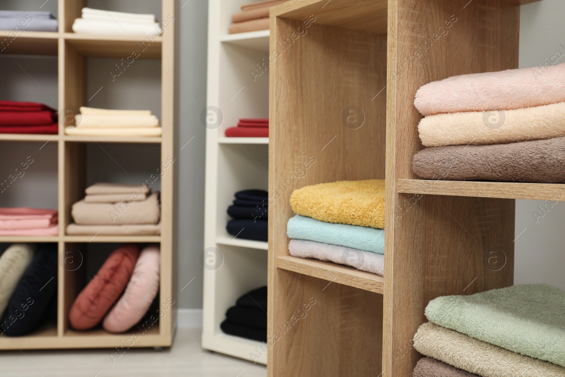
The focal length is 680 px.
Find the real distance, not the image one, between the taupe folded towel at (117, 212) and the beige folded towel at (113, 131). 0.30 m
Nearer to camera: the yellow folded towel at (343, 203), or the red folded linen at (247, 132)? The yellow folded towel
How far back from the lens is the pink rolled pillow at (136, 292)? 2.48 m
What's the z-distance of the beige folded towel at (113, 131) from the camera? 2.50 m
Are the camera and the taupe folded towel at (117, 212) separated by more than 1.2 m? Yes
